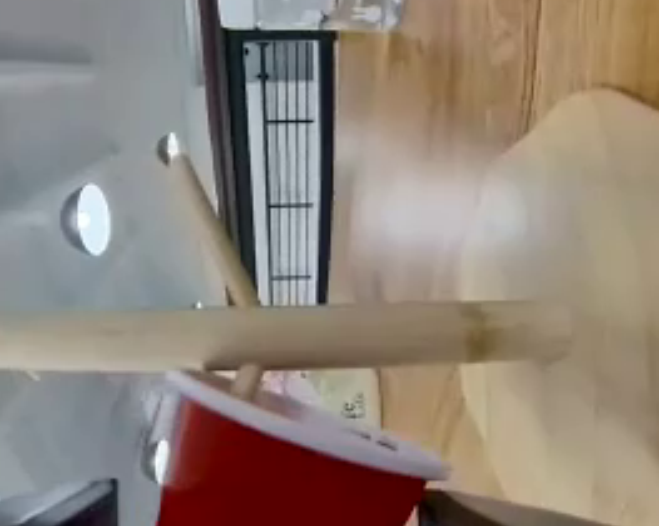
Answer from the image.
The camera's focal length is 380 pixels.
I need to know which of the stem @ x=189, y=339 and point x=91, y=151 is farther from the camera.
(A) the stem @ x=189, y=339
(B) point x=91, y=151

B

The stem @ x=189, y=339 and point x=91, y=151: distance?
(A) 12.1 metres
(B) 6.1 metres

B

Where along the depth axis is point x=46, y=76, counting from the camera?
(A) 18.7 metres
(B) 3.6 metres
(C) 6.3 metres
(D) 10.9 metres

B

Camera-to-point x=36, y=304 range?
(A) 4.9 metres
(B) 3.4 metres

B

